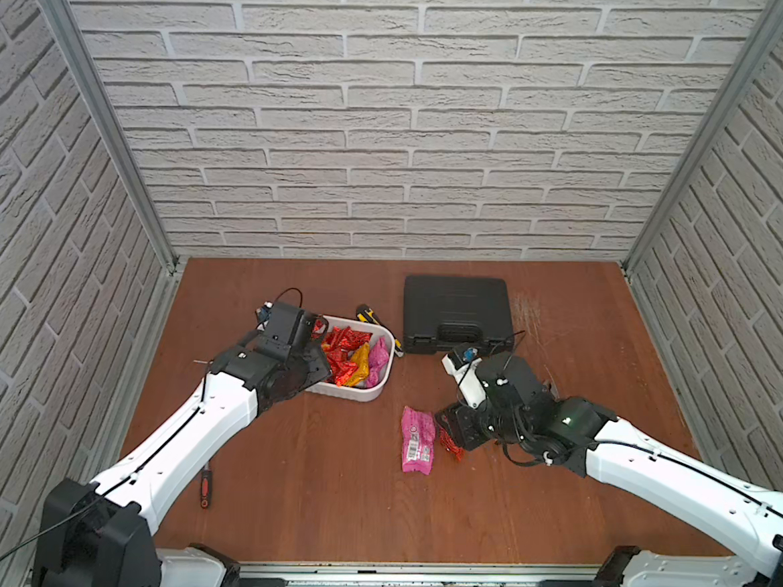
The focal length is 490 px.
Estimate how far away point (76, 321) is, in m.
0.888
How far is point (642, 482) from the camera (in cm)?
50.7
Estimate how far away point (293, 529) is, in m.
0.832
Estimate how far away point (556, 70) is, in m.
0.896
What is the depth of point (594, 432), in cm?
55.2
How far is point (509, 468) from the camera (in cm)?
90.2
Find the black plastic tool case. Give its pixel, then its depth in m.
(441, 313), 1.076 m
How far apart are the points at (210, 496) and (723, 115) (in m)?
1.192
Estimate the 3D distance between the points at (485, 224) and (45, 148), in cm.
89.8
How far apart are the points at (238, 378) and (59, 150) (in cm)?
59.2
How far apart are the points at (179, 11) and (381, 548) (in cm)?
96.4
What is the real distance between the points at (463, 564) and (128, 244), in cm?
94.1
